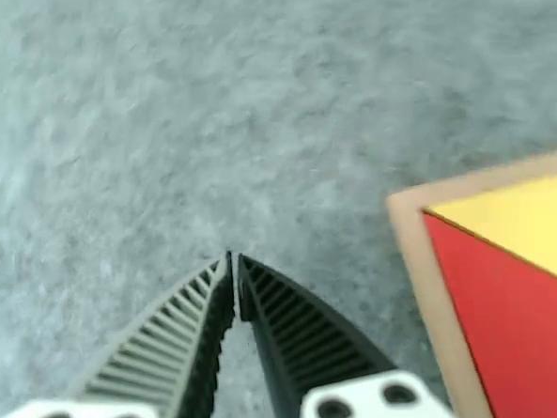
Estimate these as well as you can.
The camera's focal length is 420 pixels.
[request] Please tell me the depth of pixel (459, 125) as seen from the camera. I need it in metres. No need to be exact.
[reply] It's roughly 0.19 metres from the lens.
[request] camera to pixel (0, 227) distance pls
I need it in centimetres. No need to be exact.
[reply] About 20 centimetres.
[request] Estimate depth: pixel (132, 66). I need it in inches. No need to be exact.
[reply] Close to 9 inches.
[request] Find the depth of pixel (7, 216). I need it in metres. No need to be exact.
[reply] That's 0.20 metres.
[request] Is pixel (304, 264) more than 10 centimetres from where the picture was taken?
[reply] Yep
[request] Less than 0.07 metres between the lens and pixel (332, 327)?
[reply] Nope
